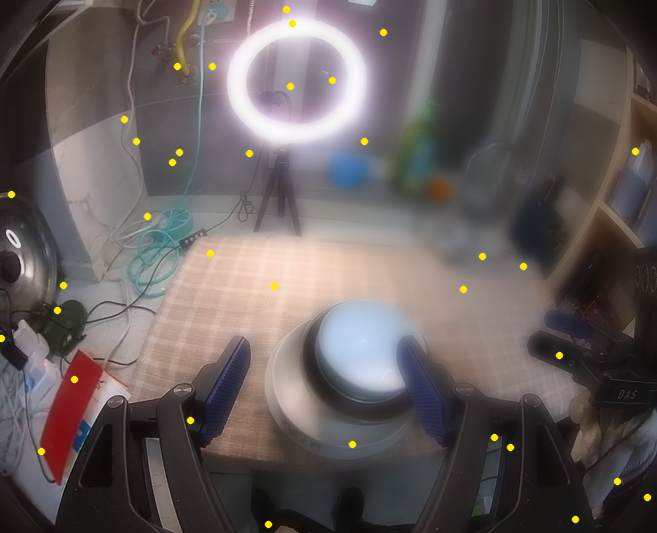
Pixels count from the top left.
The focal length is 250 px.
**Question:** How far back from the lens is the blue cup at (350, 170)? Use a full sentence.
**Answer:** The blue cup at (350, 170) is at a depth of 23.3 inches.

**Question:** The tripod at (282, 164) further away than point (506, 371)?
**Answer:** yes

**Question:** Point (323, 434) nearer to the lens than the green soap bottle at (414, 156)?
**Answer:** yes

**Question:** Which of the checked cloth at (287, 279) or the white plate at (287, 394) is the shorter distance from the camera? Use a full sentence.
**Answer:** Of the checked cloth at (287, 279) and the white plate at (287, 394), the lower depth value goes to the white plate.

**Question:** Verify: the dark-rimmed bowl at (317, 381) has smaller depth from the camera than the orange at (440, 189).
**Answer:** yes

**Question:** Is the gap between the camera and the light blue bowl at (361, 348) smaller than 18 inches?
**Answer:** yes

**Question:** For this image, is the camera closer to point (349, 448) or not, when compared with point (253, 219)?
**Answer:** yes

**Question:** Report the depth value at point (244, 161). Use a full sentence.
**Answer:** In camera coordinates, point (244, 161) has a depth of 22.1 inches.

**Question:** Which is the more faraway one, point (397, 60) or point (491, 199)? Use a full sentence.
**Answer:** Between point (491, 199) and point (397, 60), the one that lies farther from the camera is point (491, 199).

